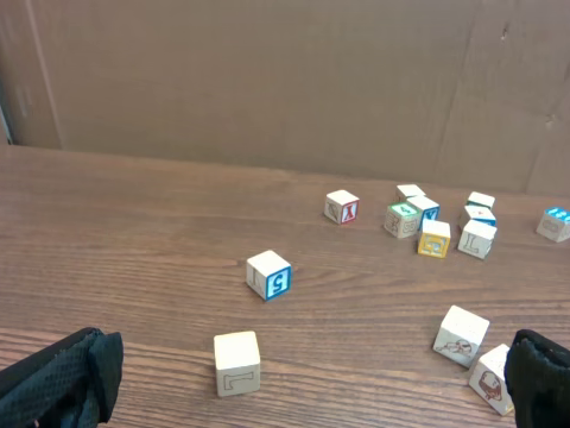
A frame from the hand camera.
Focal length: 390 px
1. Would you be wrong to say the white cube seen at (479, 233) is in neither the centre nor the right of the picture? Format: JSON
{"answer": "yes"}
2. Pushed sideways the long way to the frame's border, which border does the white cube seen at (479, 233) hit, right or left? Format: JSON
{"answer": "left"}
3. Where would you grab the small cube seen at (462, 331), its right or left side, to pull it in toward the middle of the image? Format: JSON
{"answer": "left"}
